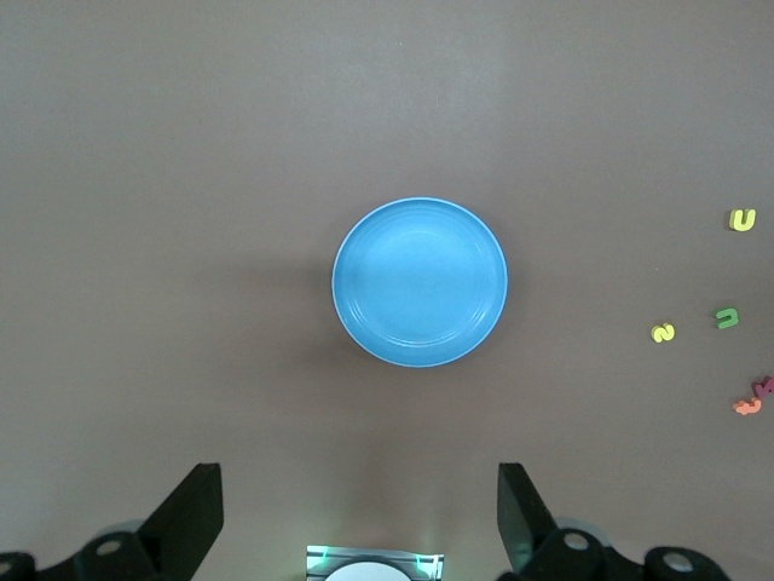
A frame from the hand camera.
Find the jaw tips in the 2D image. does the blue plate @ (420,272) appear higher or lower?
higher
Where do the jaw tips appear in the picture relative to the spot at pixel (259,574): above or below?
above
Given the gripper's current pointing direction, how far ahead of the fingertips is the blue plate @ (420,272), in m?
0.383 metres
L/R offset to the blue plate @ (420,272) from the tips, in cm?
right 4.4 centimetres
